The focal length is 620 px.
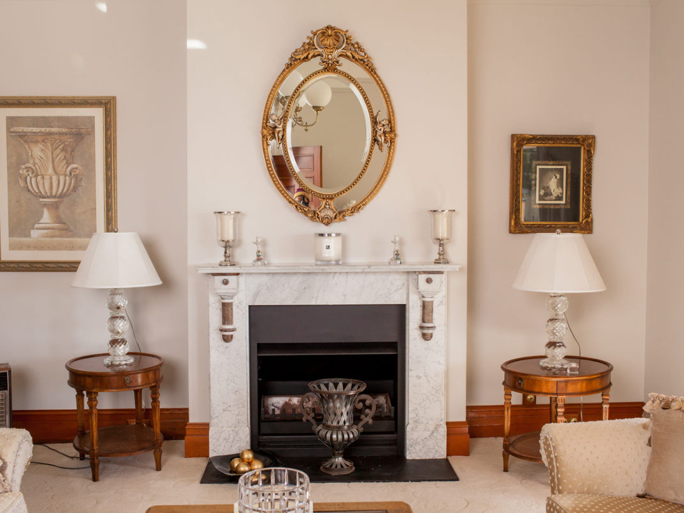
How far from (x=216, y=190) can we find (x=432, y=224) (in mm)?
1291

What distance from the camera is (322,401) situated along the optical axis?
3391mm

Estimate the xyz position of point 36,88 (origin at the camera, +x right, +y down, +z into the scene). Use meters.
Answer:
(-1.97, -1.08, 3.96)

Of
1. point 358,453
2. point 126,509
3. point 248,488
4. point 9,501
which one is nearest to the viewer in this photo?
point 248,488

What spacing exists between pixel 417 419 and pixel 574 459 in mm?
1381

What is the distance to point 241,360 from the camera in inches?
144

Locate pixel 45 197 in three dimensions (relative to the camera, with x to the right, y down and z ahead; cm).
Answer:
(-191, -38, 398)

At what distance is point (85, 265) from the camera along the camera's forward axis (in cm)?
347

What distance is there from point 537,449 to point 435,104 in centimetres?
208

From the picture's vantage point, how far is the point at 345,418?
339 centimetres

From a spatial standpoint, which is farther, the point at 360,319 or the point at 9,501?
the point at 360,319

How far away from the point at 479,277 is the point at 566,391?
1013 mm

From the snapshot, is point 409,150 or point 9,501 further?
point 409,150

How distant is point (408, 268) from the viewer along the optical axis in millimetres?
3584

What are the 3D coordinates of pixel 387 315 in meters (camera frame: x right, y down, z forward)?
(0.27, 0.35, 3.72)

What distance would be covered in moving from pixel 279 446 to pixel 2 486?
1655 mm

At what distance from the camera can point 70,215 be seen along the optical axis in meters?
4.00

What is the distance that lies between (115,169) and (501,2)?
274 cm

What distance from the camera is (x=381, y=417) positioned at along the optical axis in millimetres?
3747

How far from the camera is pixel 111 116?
13.1ft

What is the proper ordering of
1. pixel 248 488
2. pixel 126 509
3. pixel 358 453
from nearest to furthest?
pixel 248 488, pixel 126 509, pixel 358 453

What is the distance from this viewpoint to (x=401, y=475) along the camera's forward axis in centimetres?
343

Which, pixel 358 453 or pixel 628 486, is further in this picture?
pixel 358 453
